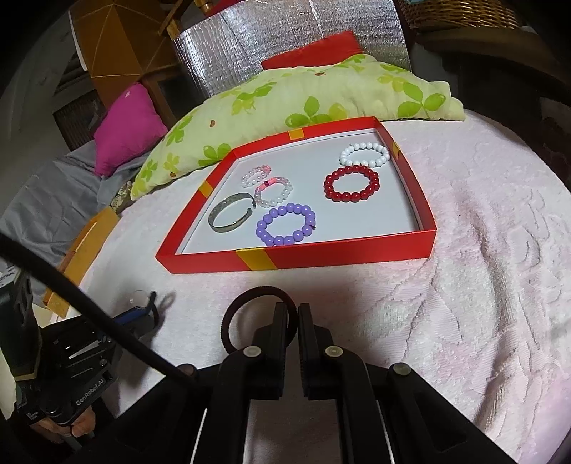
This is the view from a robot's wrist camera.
Operator: Please tell me the depth of point (177, 329) as seen from the camera. In centimeters, please. Reply in plain English.
Robot: The range from the camera to point (177, 329) is 18.0 cm.
Operator: Between point (384, 96) and point (372, 210), how far is it in centimeters? Reply in plain English.
Robot: distance from point (372, 210) to point (384, 96) is roughly 29.2 cm
Operator: How far away does point (438, 196) sit from the point where this was shot in centimeters? Reply in plain English.
Robot: Point (438, 196) has a depth from the camera of 18.7 cm.
Operator: Now find how far point (177, 329) is from point (438, 196). In centimeters, please. Reply in plain English.
Robot: As the crow flies, point (438, 196) to point (177, 329) is 29.4 cm.
Operator: For the log: distance between point (380, 317) and point (409, 375) in centimeters? Reply in plain English.
Robot: Point (380, 317) and point (409, 375) are 7.0 cm apart.
Operator: depth from camera for point (409, 375)
In centimeters, please. Reply in plain English.
Robot: Relative to the camera, point (409, 375) sits at a depth of 6.3 cm.
